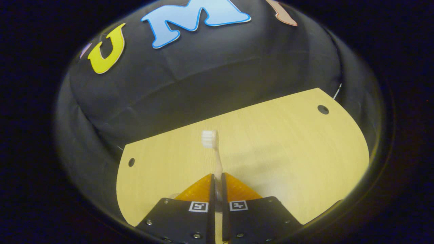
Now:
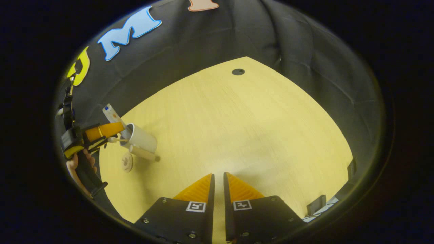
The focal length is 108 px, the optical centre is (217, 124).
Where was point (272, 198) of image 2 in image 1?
on the gripper
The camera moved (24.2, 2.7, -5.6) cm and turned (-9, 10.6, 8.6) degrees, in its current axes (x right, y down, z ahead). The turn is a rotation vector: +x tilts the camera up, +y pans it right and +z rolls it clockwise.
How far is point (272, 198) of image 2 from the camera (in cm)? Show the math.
In image 1: it moves with the camera, so can't triangulate
Depth by eye ~ 6.6 cm
